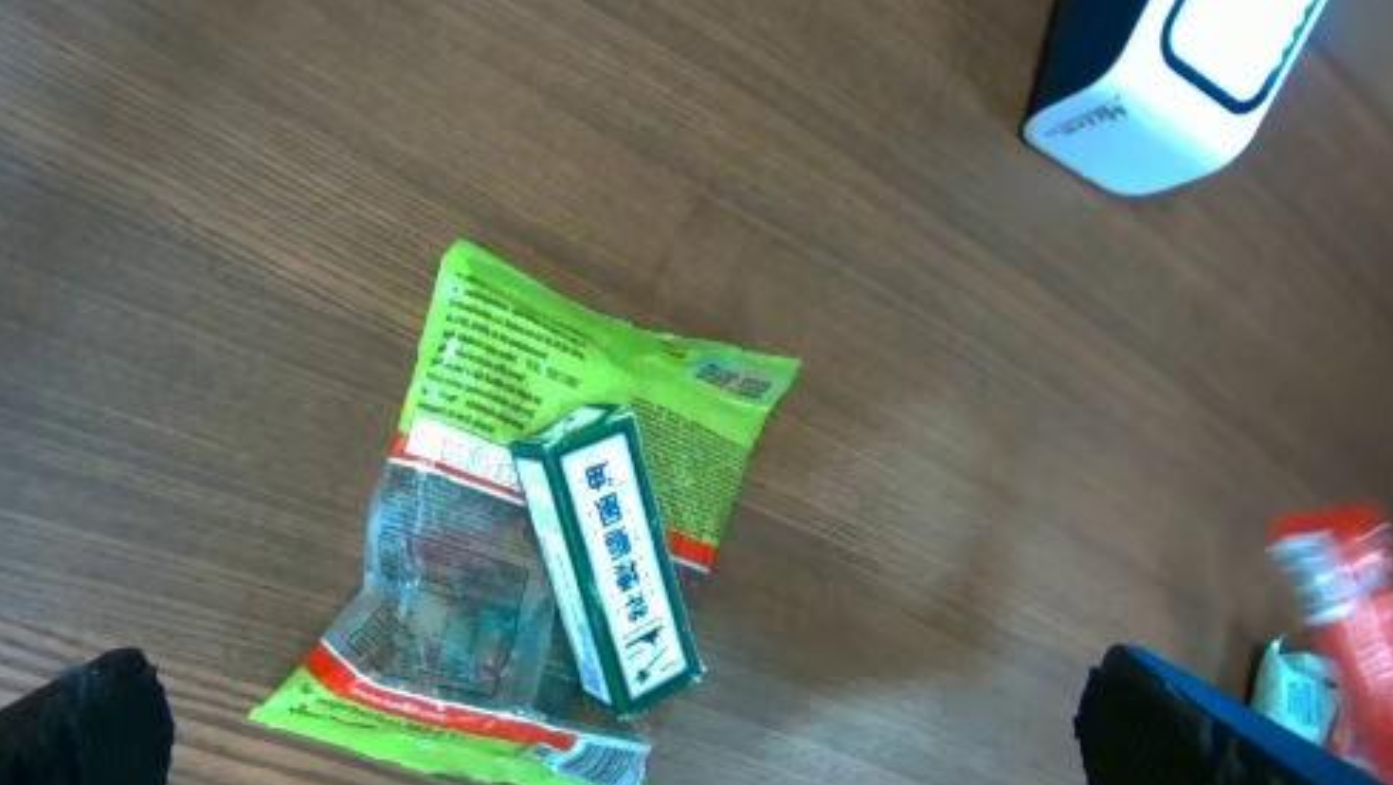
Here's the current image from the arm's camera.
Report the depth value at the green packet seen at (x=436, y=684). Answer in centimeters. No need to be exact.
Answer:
Maybe 28cm.
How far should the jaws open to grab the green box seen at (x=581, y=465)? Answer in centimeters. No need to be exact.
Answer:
Somewhere near 4cm.
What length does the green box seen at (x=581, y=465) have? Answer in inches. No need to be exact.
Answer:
It's 4in long.
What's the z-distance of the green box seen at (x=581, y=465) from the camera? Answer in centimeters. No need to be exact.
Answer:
It's about 28cm away.
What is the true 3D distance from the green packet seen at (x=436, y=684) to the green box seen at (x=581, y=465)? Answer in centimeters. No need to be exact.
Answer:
My estimate is 8cm.
